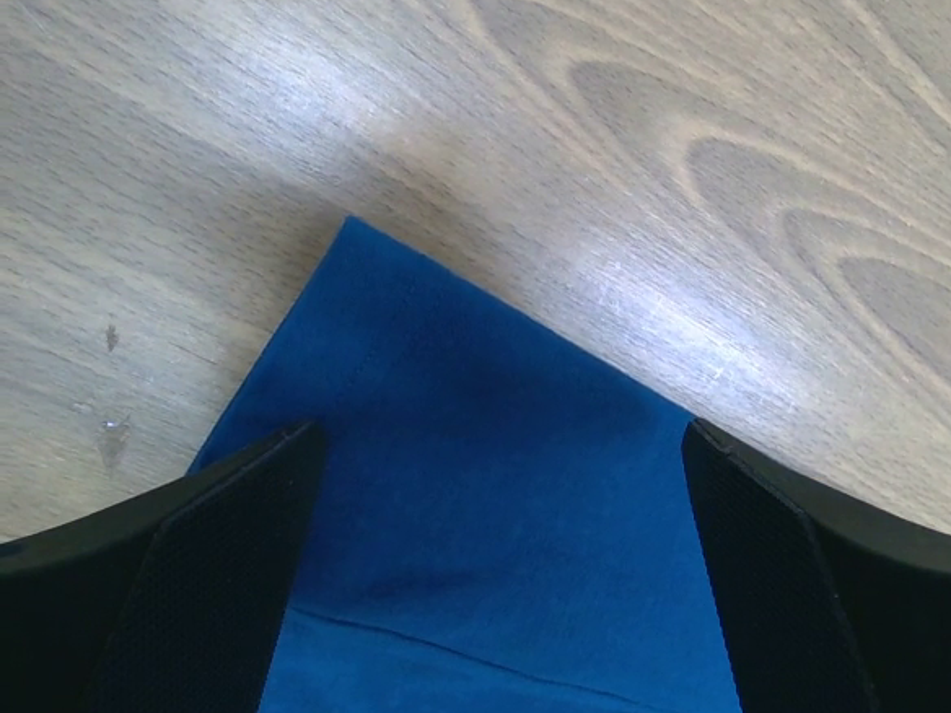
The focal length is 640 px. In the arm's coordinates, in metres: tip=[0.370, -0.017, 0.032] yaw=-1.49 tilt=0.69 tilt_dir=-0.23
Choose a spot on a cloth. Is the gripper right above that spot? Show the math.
Cloth: at (500, 575)
Going straight down, the gripper lands at: (489, 420)
Error right in the picture: about 0.002 m
Error up in the picture: about -0.044 m
Picture right, in the arm's axes = (cos(yaw), sin(yaw)) = (cos(-1.49), sin(-1.49)) = (0.081, -0.997)
Picture up, in the arm's axes = (-sin(yaw), cos(yaw)) = (0.997, 0.081)
Move = error right * picture right + error up * picture up = 0.002 * (0.081, -0.997) + (-0.044) * (0.997, 0.081) = (-0.044, -0.006) m
Goal = tip + move = (0.370, -0.017) + (-0.044, -0.006) = (0.326, -0.023) m
Distance to move = sqrt((-0.044)^2 + (-0.006)^2) = 0.044 m
Lined up (within 0.02 m)? 0.044 >= 0.02, so no
